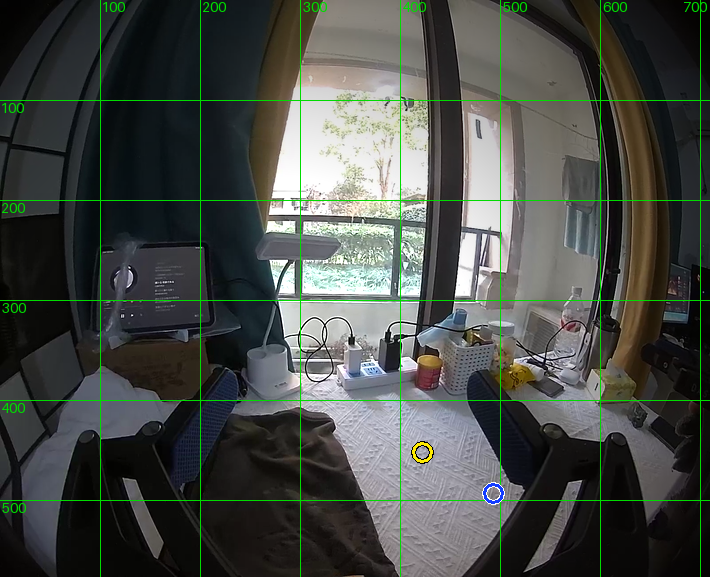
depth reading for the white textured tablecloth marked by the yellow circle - 0.371 metres.
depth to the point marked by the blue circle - 0.270 metres.
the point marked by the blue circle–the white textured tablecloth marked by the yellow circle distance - 0.138 metres.
